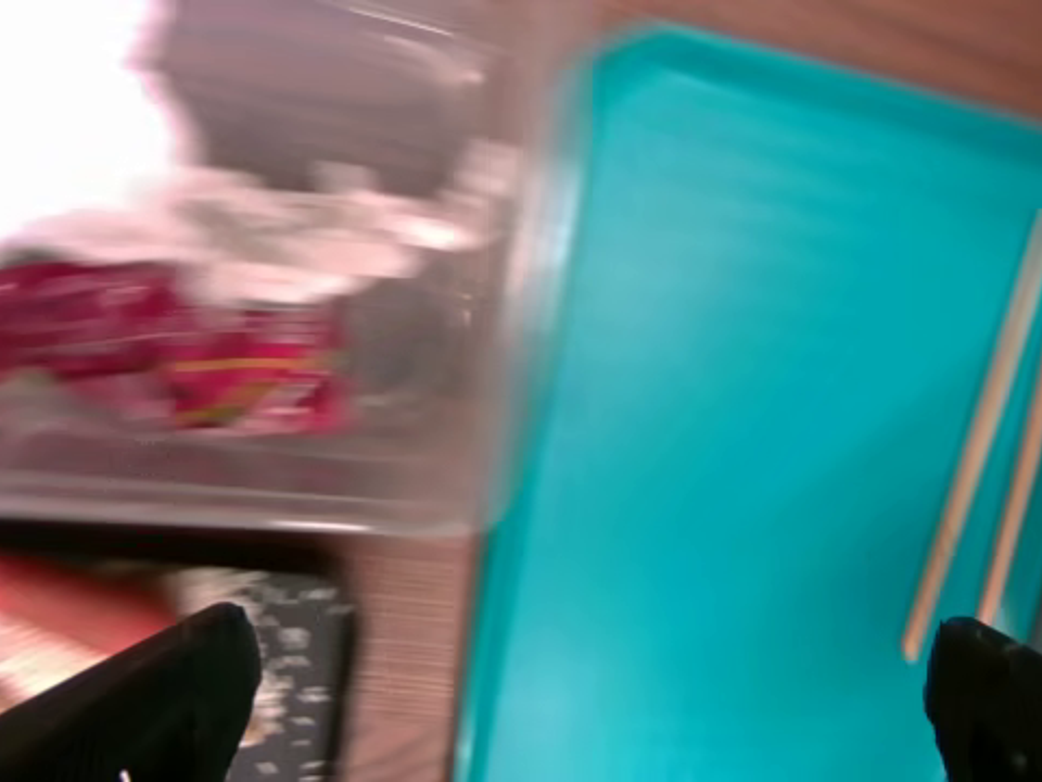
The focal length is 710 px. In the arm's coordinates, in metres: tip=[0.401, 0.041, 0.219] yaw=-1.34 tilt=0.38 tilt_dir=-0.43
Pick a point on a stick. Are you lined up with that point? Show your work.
Stick: pixel (1038, 253)
Spot straight below the gripper: (471, 389)
Gap right in the image ≈ 0.288 m
Gap up in the image ≈ 0.065 m
Image right, in the arm's axes = (cos(yaw), sin(yaw)) = (cos(-1.34), sin(-1.34)) = (0.229, -0.973)
Image up, in the arm's axes = (-sin(yaw), cos(yaw)) = (0.973, 0.229)
Move = gap right · image right + gap up · image up = 0.288 · (0.229, -0.973) + 0.065 · (0.973, 0.229) = (0.129, -0.265) m
Goal = tip + move = (0.401, 0.041) + (0.129, -0.265) = (0.530, -0.224) m
Length of the move = √(0.129² + (-0.265)²) = 0.295 m
Lined up (within 0.02 m)? 0.295 ≥ 0.02, so no
